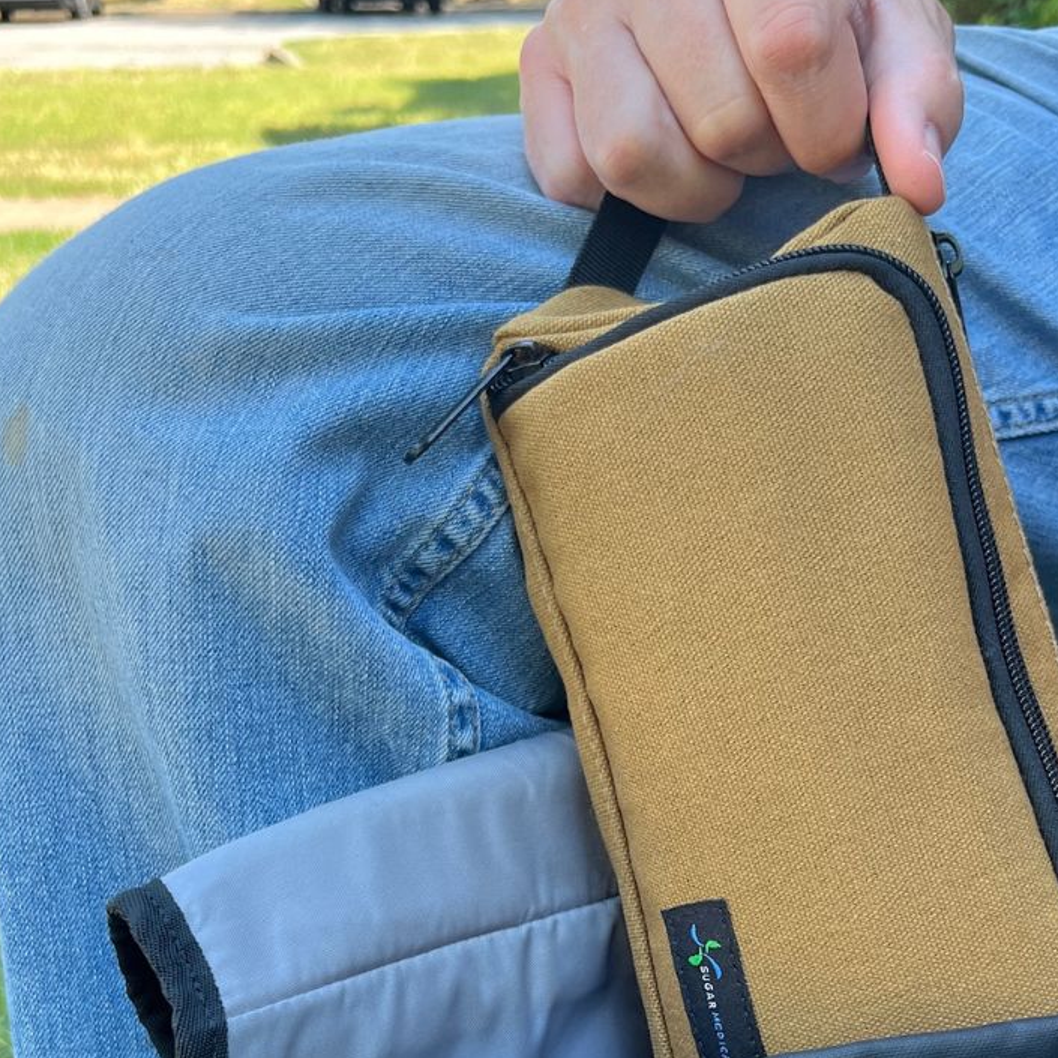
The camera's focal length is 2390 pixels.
How far do you reckon the tan canvas pouch located at x=806, y=649 is from the black webbing handle located at x=637, y=239? Use a full sentence. The estimated distance from the black webbing handle located at x=637, y=239 to the tan canvas pouch located at x=806, y=649 is 13.4 cm.
Not the pixel distance, the real one: how far is the point at x=150, y=796 from the black zipper located at x=971, y=551? Use a full sentence. distance from the point at x=150, y=796 to the black zipper located at x=971, y=551 is roughly 19.1 cm
Is the black zipper located at x=971, y=551 at less than 40 cm from the camera? (yes/no) no
closer one? the black webbing handle located at x=637, y=239 / the tan canvas pouch
Use a full sentence. Comparing the black webbing handle located at x=637, y=239 and the tan canvas pouch, the smaller distance from the camera belongs to the tan canvas pouch.
How far is the point at x=317, y=360 from where the picture was taken? Use a full sentence. The image puts the point at x=317, y=360 at a depth of 53.6 cm.
Looking at this photo, what's the depth of the point at x=150, y=796? Use a full sentence. The distance from the camera to the point at x=150, y=796 comes out to 53.7 cm.
